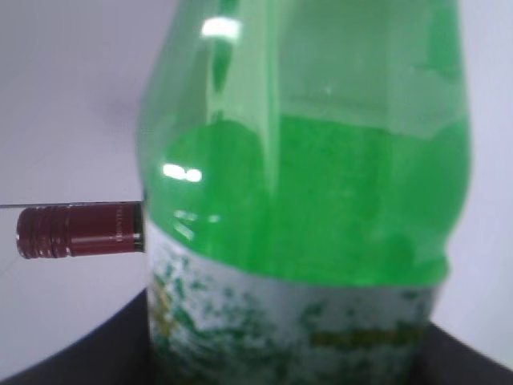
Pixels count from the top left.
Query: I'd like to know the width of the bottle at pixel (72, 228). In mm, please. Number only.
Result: 28
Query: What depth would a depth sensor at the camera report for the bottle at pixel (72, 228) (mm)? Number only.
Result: 207
